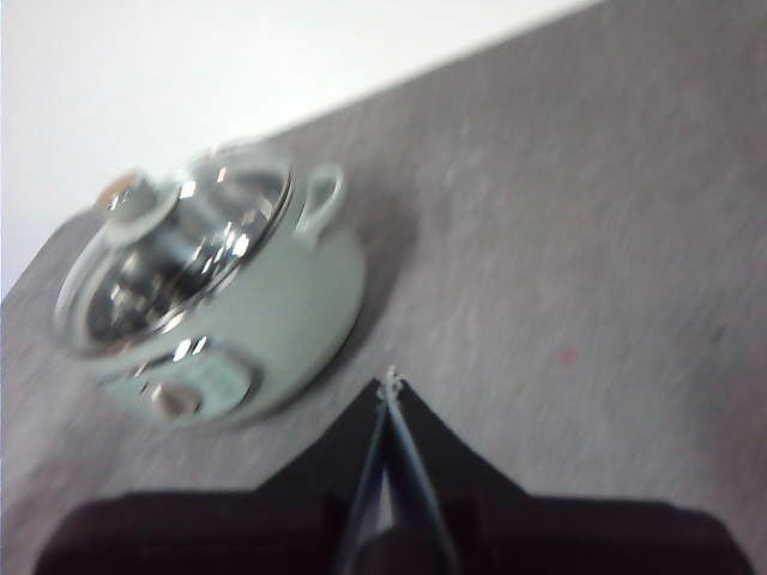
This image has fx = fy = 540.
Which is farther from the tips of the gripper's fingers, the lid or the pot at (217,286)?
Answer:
The lid.
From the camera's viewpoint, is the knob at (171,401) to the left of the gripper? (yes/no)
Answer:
Yes.
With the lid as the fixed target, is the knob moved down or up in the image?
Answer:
Up.
